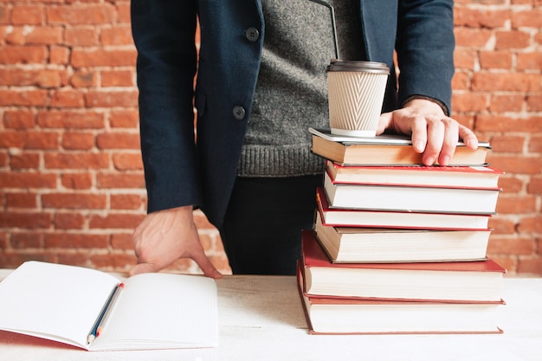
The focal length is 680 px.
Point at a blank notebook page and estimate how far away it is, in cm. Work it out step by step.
Location: (162, 313)
Edges: (103, 325), (216, 303)
Span in the image = sqrt((216 - 103)^2 + (325 - 303)^2) = 115 px
Real span ≈ 13.3 cm
Distance from the camera = focal length * real span / span in the image = 680 * 13.3 / 115 = 78.6 cm
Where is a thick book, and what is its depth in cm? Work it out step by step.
Location: (395, 316)
Edges: (305, 312), (495, 319)
Span in the image = sqrt((495 - 305)^2 + (319 - 312)^2) = 190 px
Real span ≈ 21.7 cm
Distance from the camera = focal length * real span / span in the image = 680 * 21.7 / 190 = 77.7 cm
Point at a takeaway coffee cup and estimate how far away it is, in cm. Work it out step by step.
Location: (356, 96)
Edges: (351, 135), (359, 61)
Span in the image = sqrt((359 - 351)^2 + (135 - 61)^2) = 74 px
Real span ≈ 8.7 cm
Distance from the camera = focal length * real span / span in the image = 680 * 8.7 / 74 = 79.9 cm
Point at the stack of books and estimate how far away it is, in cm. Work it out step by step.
Location: (400, 241)
Edges: (312, 129), (481, 331)
Span in the image = sqrt((481 - 312)^2 + (331 - 129)^2) = 263 px
Real span ≈ 29.8 cm
Distance from the camera = focal length * real span / span in the image = 680 * 29.8 / 263 = 77.0 cm
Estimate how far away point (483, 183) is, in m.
0.765
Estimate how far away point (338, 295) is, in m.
0.772
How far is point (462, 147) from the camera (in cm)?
78.2
